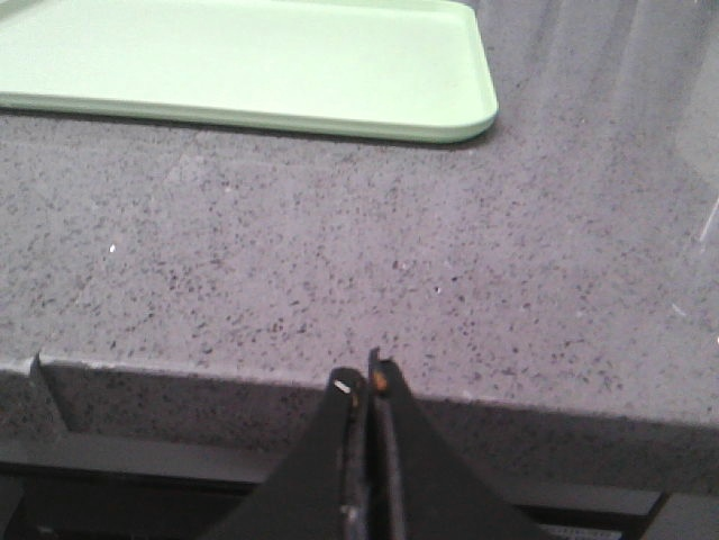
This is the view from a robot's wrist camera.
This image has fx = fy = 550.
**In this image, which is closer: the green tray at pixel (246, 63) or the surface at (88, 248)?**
surface at (88, 248)

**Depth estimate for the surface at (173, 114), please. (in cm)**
30.2

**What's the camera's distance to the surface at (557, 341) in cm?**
18.8

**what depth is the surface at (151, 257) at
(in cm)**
21.5

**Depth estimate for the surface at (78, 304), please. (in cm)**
19.3

